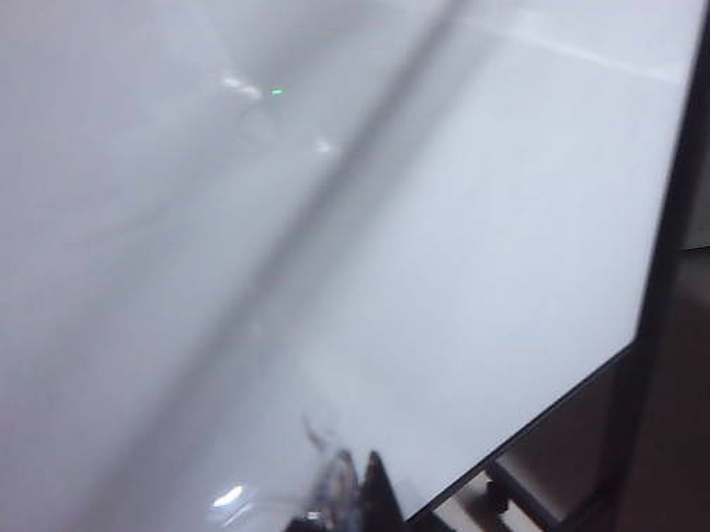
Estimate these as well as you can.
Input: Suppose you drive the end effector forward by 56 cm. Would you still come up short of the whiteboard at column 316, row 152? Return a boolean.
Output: false
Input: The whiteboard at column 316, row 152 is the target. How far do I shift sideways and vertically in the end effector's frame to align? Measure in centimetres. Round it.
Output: 5 cm left, 5 cm down
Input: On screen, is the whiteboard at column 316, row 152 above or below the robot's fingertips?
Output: above
